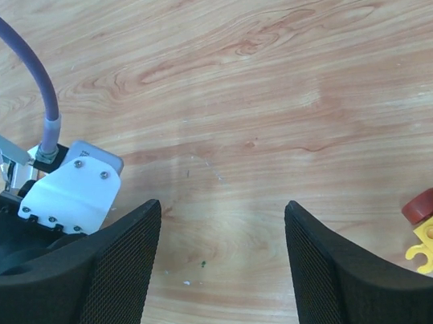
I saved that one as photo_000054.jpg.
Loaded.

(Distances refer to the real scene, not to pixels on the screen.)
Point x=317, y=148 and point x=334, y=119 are 2.8 centimetres apart.
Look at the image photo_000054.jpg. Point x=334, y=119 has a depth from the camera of 27.8 centimetres.
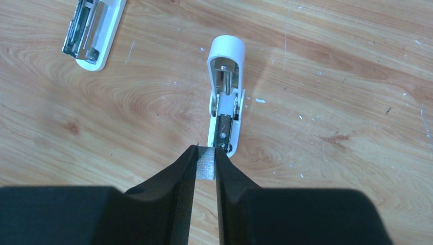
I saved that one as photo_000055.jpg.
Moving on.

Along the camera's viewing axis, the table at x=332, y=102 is 18.7 centimetres out.
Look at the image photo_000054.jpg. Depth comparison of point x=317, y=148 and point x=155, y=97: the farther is point x=155, y=97.
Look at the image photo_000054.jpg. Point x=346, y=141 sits 27.0 centimetres from the camera.
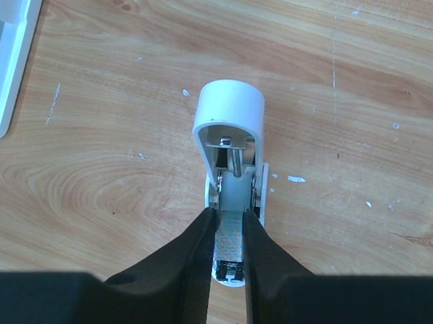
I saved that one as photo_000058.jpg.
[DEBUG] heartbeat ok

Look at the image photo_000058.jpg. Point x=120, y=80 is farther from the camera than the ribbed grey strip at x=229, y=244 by 3.1 centimetres.
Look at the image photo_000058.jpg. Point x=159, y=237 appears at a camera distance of 18.6 centimetres.
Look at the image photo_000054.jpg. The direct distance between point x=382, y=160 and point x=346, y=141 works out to 3.1 centimetres.
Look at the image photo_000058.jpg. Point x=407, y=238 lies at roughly 16.4 centimetres from the camera.
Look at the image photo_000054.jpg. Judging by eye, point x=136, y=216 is 12.2 centimetres from the camera.
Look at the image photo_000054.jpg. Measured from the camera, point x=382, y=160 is 25.3 centimetres away.
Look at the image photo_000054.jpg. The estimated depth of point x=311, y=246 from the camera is 9.4 centimetres.
